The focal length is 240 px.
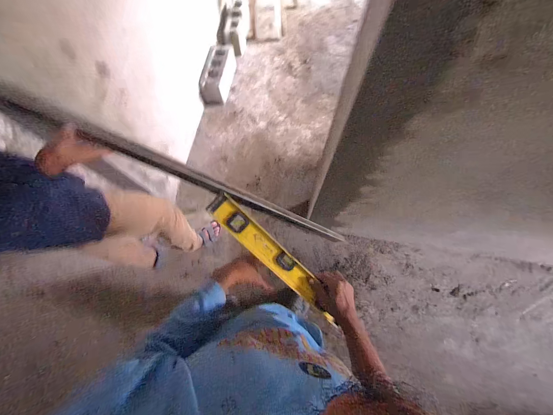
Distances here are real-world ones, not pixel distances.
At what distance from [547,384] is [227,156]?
2.304m

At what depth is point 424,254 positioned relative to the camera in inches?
58.00

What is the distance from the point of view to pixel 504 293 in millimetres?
1385

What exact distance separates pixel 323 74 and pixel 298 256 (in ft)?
4.578

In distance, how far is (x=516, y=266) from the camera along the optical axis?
1.389 m

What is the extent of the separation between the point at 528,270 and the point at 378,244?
83.4 cm

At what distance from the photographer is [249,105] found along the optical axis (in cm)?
185.1

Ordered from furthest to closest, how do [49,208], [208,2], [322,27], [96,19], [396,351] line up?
[322,27] > [208,2] > [396,351] > [96,19] > [49,208]

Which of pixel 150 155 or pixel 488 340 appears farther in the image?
pixel 488 340

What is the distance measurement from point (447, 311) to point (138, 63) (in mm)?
2086

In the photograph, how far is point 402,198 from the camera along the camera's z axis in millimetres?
1440

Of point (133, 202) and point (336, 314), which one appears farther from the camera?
point (133, 202)

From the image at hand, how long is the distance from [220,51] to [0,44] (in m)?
1.357

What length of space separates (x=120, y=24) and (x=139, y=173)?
0.636 m

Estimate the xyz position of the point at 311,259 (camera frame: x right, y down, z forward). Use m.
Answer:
(0.222, 0.329, 1.511)

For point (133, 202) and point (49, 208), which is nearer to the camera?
point (49, 208)

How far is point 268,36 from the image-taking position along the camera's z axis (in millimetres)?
1994

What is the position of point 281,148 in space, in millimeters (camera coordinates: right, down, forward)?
(36, -419, 1709)

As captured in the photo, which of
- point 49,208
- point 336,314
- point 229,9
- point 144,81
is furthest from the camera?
point 229,9

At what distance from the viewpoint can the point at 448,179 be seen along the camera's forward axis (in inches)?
53.78

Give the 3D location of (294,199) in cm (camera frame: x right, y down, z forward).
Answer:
(11.7, -5.4, 156.9)

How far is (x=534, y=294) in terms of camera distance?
1364 millimetres

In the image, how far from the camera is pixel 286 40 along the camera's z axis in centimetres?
193.7
